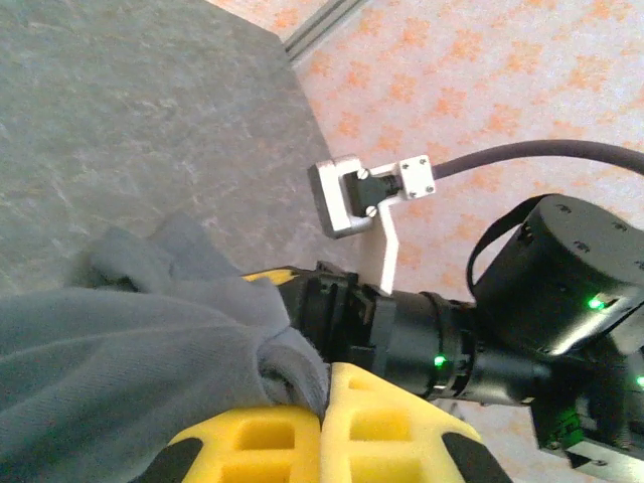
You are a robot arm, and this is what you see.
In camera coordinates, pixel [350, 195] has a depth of 19.6 centimeters.
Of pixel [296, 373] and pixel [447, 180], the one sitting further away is pixel [447, 180].
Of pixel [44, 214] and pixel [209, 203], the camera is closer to pixel [44, 214].
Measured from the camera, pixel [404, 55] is 71.0 centimeters away.
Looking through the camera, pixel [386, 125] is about 74.6 centimeters away.
